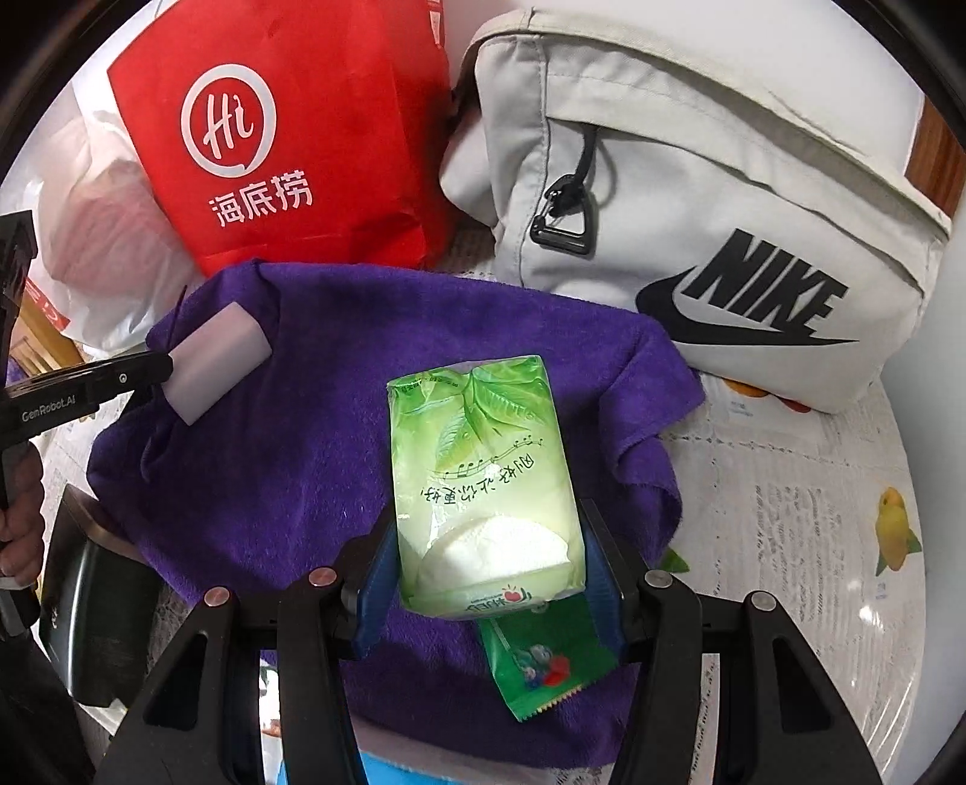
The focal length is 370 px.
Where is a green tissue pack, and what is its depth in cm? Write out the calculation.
Position in the image: (488, 524)
Edges: (395, 499), (569, 478)
Apparent size = sqrt((569 - 395)^2 + (499 - 478)^2) = 175 px
Real size: about 4.9 cm
Depth = focal length * real size / apparent size = 370 * 4.9 / 175 = 10.4 cm
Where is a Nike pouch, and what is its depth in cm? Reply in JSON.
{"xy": [635, 176], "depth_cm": 13.1}
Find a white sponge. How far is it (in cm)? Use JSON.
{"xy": [229, 345], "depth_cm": 18.8}
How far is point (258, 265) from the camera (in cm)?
22.7
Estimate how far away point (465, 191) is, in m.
0.195
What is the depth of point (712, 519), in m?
0.157
